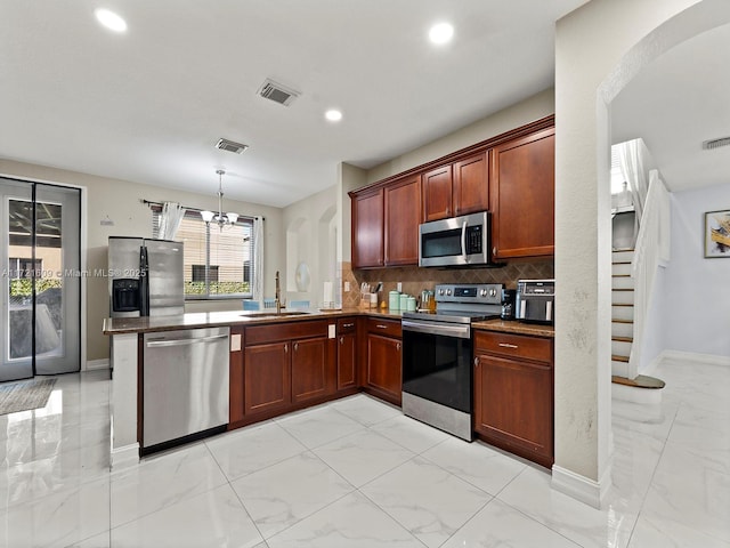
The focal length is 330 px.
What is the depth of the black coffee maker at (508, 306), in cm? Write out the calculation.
Opposite edges: (509, 288), (507, 320)
Actual size ~ 25.7 cm
Size in the image = sqrt((509 - 507)**2 + (320 - 288)**2) = 32 px
Distance = focal length * actual size / size in the image = 330 * 25.7 / 32 = 265.0 cm
